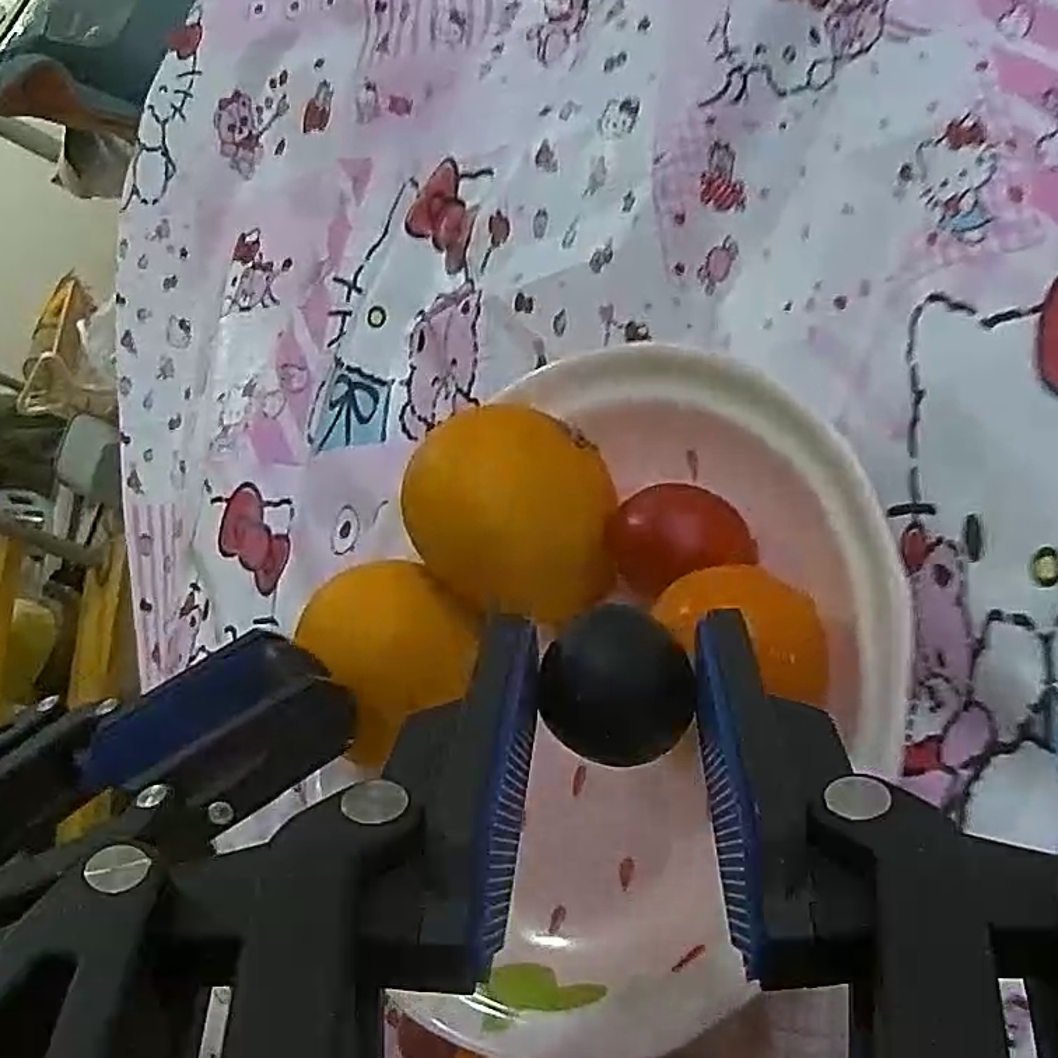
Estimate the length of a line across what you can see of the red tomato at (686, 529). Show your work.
Physical size ≈ 3.5 cm
Endpoints: (609, 555), (738, 513)
Size in pixels = √((738 − 609)² + (555 − 513)²) = 136 px
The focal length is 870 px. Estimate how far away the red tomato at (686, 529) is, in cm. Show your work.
Depth = focal length × physical size / size in pixels = 870 × 3.5 / 136 = 22.4 cm
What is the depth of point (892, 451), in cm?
19.4
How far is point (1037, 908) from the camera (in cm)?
6.3
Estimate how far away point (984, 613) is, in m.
0.16
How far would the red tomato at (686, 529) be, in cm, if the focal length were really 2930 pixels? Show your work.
Depth = focal length × physical size / size in pixels = 2930 × 3.5 / 136 = 75.4 cm
